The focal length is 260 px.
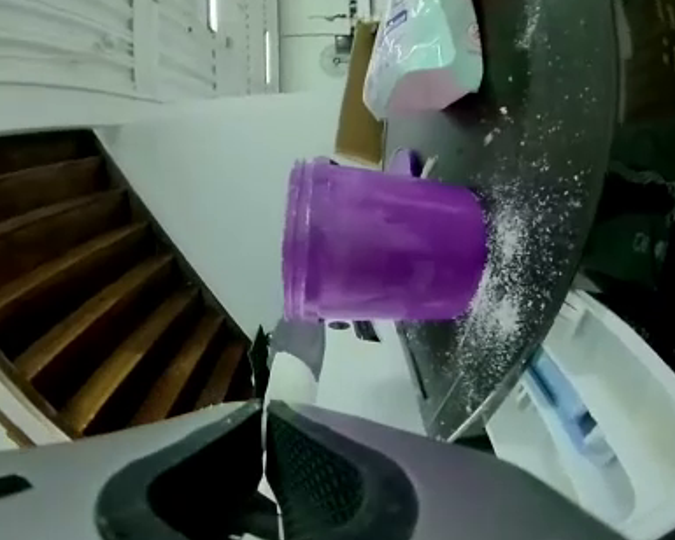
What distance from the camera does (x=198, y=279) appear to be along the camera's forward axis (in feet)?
5.231

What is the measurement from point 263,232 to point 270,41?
4.800 metres

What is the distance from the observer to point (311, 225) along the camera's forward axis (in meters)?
0.188

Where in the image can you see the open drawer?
(621,423)

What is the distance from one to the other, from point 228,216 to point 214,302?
60.8 cm

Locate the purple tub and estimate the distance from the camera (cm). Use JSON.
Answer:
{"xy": [384, 255], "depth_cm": 20.3}

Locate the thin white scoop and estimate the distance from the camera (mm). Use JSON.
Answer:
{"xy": [291, 384], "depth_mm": 132}

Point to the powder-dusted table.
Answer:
(560,65)

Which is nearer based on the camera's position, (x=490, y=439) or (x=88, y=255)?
(x=490, y=439)

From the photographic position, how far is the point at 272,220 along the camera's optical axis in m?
1.593

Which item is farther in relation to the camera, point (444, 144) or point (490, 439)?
point (444, 144)

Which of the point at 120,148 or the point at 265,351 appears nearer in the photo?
the point at 265,351

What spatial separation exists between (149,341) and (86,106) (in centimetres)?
144.1

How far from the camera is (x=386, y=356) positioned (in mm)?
542

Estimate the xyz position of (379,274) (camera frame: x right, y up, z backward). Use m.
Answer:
(0.032, -0.003, -0.207)

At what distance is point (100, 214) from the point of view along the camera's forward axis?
1097 mm

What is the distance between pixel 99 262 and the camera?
0.975m

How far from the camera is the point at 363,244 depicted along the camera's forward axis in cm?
19.8

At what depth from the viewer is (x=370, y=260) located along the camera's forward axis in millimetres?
202

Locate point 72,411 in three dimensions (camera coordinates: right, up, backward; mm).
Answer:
(-964, -557, -605)

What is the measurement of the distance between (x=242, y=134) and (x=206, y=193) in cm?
43.4
